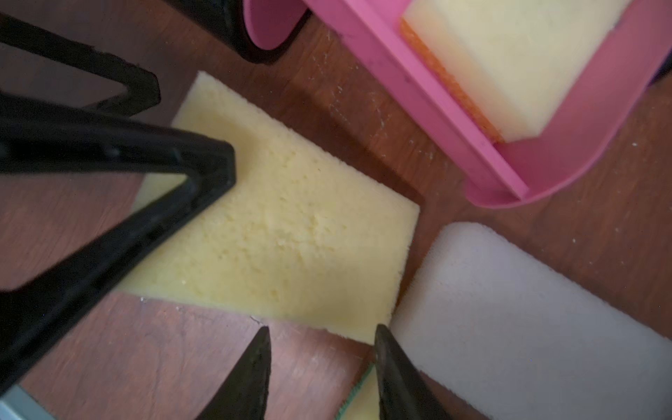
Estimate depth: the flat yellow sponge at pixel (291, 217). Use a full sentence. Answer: The distance between the lens and the flat yellow sponge at pixel (291, 217) is 3.8 inches.
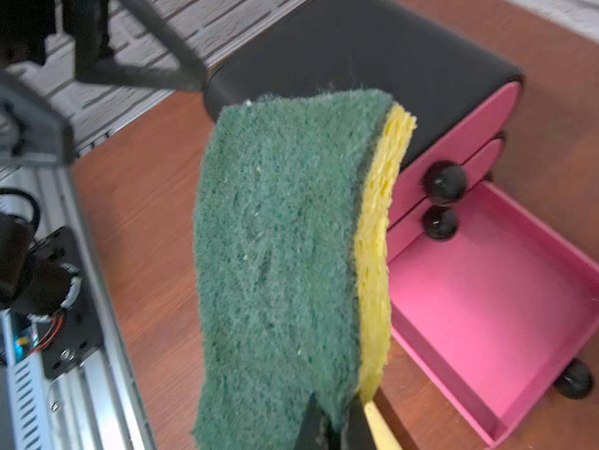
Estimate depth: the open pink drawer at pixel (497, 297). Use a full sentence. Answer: The distance between the lens and the open pink drawer at pixel (497, 297) is 12.6 inches.
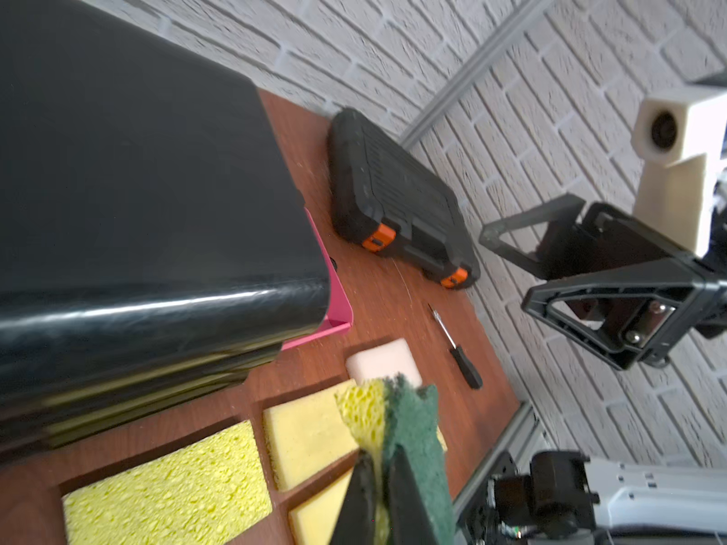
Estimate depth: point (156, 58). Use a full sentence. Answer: The distance between the lens and point (156, 58) is 7.1 inches.
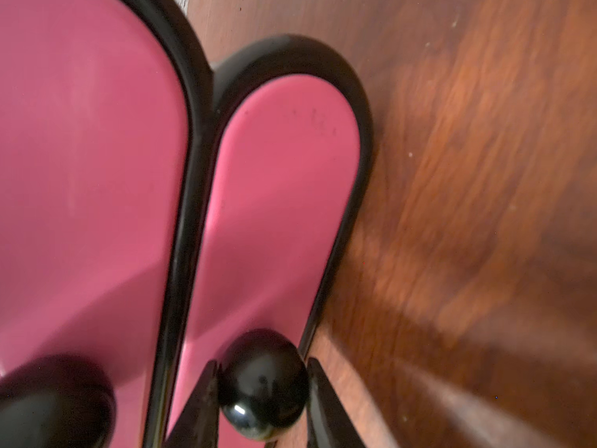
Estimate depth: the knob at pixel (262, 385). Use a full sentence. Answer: The distance between the lens and the knob at pixel (262, 385) is 3.0 inches.
